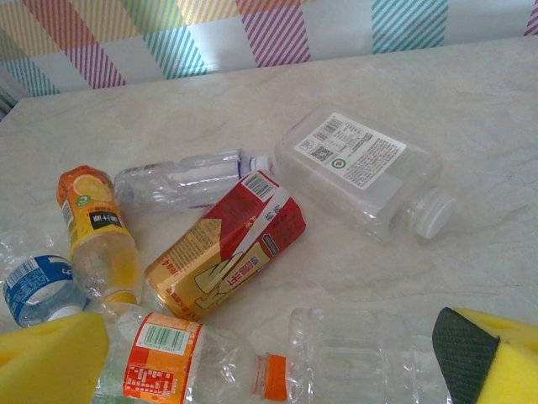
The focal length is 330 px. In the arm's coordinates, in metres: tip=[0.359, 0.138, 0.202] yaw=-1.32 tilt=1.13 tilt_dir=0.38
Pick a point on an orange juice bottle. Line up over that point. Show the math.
Orange juice bottle: pixel (97, 244)
Where the gripper would land: (328, 393)
Gap right in the image: about -0.208 m
Gap up in the image: about 0.134 m
Image right, in the arm's axes = (cos(yaw), sin(yaw)) = (cos(-1.32), sin(-1.32)) = (0.248, -0.969)
Image up, in the arm's axes = (-sin(yaw), cos(yaw)) = (0.969, 0.248)
Move = gap right * image right + gap up * image up = -0.208 * (0.248, -0.969) + 0.134 * (0.969, 0.248) = (0.078, 0.235) m
Goal = tip + move = (0.359, 0.138) + (0.078, 0.235) = (0.437, 0.373) m
Length of the move = sqrt(0.078^2 + 0.235^2) = 0.248 m
Lined up before moving (within 0.02 m)? 0.248 >= 0.02, so no
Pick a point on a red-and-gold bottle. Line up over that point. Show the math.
Red-and-gold bottle: pixel (226, 257)
Where the gripper would land: (328, 393)
Gap right in the image: about -0.071 m
Gap up in the image: about 0.100 m
Image right, in the arm's axes = (cos(yaw), sin(yaw)) = (cos(-1.32), sin(-1.32)) = (0.248, -0.969)
Image up, in the arm's axes = (-sin(yaw), cos(yaw)) = (0.969, 0.248)
Move = gap right * image right + gap up * image up = -0.071 * (0.248, -0.969) + 0.100 * (0.969, 0.248) = (0.079, 0.094) m
Goal = tip + move = (0.359, 0.138) + (0.079, 0.094) = (0.438, 0.232) m
Length of the move = sqrt(0.079^2 + 0.094^2) = 0.123 m
Lined up before moving (within 0.02 m)? 0.123 >= 0.02, so no
